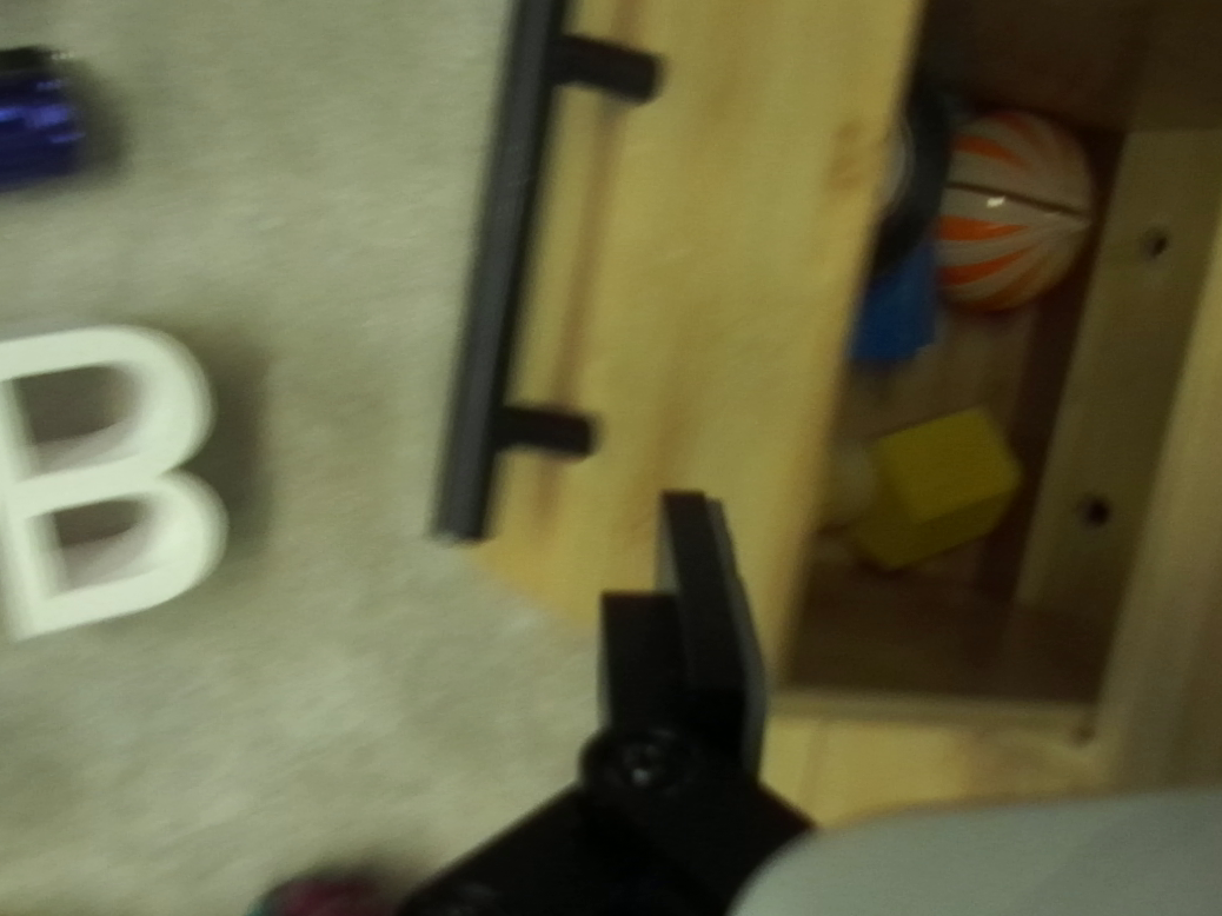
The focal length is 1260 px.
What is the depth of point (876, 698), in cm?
22.5
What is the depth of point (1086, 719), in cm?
24.6
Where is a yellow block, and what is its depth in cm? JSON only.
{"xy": [945, 462], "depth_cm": 37.3}
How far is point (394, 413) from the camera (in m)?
0.34
